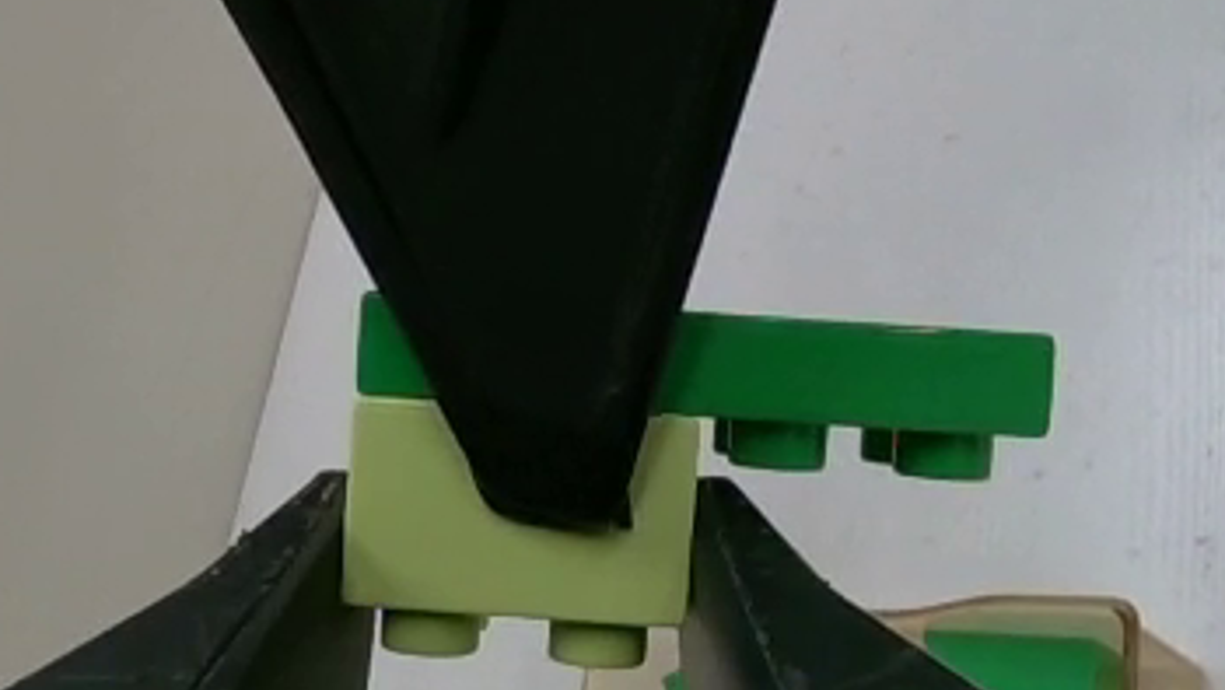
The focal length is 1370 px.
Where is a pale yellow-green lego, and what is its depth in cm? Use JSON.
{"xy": [435, 562], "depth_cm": 12.4}
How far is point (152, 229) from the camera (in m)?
0.613
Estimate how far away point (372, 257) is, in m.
0.116
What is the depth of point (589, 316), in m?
0.115
